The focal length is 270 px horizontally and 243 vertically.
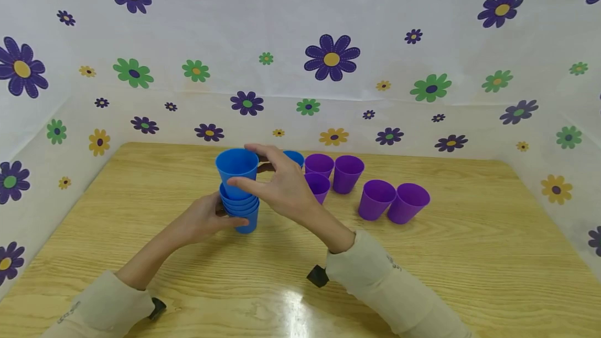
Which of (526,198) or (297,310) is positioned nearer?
(297,310)

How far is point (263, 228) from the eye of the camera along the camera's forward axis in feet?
1.745

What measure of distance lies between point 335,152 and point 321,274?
1.260 ft

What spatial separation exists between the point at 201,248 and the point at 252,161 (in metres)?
0.215

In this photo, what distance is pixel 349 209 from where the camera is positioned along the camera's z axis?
57.8 centimetres

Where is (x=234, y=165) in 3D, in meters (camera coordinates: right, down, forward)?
(-0.100, -0.006, 0.407)

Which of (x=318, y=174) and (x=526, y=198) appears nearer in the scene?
(x=318, y=174)

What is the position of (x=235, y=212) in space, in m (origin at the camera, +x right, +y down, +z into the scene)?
(-0.108, 0.081, 0.451)

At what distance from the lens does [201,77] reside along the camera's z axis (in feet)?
1.743

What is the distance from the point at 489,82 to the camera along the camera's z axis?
21.34 inches

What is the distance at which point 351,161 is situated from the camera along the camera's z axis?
22.48 inches

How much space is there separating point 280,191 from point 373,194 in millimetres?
233

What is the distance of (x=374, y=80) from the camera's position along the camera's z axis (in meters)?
0.533

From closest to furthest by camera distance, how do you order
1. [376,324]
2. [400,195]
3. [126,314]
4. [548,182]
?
[126,314], [376,324], [400,195], [548,182]

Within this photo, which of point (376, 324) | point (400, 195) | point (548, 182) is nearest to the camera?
point (376, 324)

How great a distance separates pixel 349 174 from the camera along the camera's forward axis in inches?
22.69

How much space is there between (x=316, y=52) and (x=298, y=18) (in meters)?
0.070

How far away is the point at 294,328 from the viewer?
408 millimetres

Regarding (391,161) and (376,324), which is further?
(391,161)

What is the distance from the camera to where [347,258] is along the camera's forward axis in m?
0.348

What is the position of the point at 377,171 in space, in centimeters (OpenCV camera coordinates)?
(18.7, 0.6, 66.4)

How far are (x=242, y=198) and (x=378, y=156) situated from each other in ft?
1.325

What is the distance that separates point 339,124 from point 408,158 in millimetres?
214
